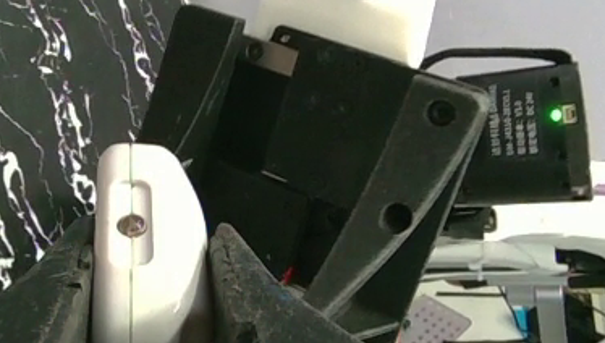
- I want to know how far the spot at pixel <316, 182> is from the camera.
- 23.5 cm.
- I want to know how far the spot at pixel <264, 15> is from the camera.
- 24.6 cm.
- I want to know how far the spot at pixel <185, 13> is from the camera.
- 22.9 cm.
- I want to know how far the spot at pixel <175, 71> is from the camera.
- 22.5 cm.
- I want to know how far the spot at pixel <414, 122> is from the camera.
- 21.2 cm.
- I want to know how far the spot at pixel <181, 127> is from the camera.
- 22.1 cm.
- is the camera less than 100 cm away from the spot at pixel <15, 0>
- Yes.
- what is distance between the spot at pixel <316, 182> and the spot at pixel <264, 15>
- 6.2 cm.
